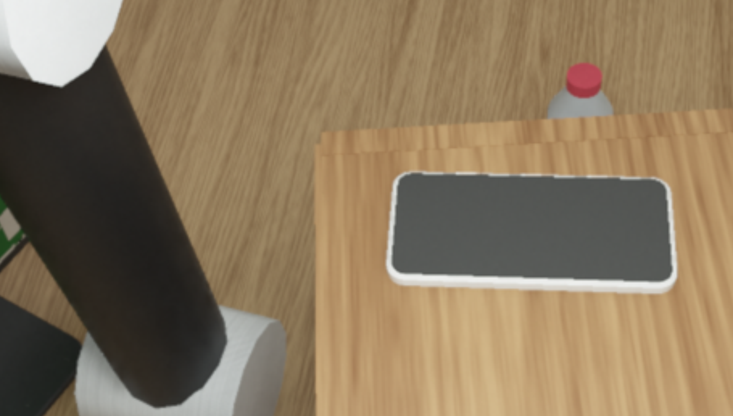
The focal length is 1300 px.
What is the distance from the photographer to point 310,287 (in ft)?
3.874

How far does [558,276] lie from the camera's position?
0.649 m

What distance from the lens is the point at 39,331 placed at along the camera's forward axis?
1156mm

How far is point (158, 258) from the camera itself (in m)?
0.714

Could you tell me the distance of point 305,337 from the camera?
1148mm

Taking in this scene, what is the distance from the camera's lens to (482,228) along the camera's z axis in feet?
2.198

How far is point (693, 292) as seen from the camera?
64.9 cm
